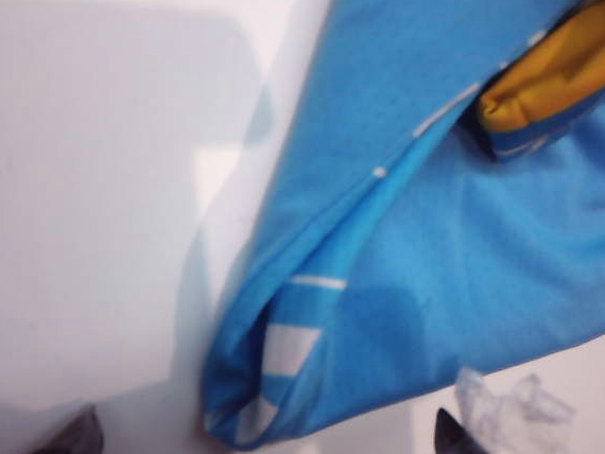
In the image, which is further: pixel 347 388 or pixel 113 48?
pixel 347 388

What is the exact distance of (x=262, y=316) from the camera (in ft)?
0.372

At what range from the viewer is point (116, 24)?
10.3 cm

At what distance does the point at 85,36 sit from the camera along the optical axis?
3.96 inches

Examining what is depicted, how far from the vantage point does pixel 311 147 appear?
0.115 meters

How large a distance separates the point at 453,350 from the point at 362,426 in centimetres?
3.9

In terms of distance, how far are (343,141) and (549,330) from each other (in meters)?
0.121

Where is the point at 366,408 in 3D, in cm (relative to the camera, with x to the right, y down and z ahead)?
(1.9, 5.3, 14.0)

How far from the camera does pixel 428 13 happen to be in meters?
0.117

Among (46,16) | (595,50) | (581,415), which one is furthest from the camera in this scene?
(581,415)

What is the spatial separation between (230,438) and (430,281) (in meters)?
0.075

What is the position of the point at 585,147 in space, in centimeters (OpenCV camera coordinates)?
(10.5, -2.9, 17.9)

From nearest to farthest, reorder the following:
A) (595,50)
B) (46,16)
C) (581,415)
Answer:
1. (46,16)
2. (595,50)
3. (581,415)

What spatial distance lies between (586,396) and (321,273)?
16.2 centimetres

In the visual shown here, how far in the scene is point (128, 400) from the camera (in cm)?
11.0

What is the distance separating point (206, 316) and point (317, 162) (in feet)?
0.149

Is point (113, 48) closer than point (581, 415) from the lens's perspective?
Yes

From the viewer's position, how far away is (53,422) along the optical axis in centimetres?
10.3

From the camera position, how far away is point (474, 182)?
0.155 m

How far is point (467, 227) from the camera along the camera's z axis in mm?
155

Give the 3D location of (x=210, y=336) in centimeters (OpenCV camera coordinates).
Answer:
(-2.2, 2.7, 11.7)

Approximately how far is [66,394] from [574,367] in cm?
18.4

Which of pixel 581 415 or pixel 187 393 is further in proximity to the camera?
pixel 581 415
